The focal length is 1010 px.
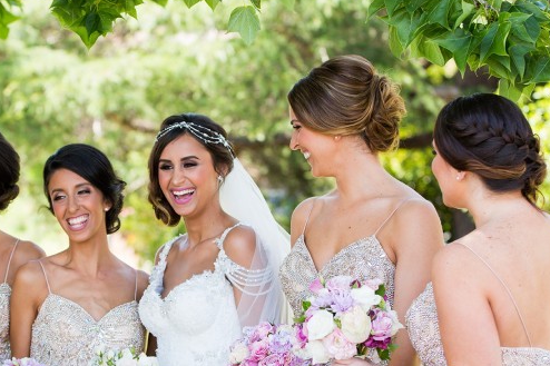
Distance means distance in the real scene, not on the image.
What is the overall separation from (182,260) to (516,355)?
6.13 feet

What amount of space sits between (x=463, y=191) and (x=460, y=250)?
0.31 metres

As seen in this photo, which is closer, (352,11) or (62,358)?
(62,358)

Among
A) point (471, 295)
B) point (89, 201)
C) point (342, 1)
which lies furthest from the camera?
point (342, 1)

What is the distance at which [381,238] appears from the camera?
4.13 meters

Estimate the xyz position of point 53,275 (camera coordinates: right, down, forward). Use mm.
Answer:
(-1066, 446, 4780)

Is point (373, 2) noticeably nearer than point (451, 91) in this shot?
Yes

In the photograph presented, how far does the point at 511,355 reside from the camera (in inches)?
140

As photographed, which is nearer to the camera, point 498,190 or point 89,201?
point 498,190

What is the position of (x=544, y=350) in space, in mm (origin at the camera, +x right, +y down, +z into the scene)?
(937, 587, 3578)

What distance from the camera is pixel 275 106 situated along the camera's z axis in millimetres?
12869

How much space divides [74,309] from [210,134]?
109 cm

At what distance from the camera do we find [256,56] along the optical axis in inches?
480

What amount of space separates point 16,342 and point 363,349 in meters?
1.89

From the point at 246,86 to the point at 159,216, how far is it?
25.4 ft

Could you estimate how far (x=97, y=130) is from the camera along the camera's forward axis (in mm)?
13405

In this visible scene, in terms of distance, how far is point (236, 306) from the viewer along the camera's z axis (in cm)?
465

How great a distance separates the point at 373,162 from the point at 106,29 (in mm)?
1734

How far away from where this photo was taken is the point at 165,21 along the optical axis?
1293 centimetres

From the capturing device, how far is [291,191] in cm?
1512

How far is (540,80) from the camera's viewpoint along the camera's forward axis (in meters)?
3.89

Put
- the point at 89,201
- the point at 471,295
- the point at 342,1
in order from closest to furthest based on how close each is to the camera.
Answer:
1. the point at 471,295
2. the point at 89,201
3. the point at 342,1

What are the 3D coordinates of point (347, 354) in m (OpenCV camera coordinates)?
(0.26, 0.61, 3.61)
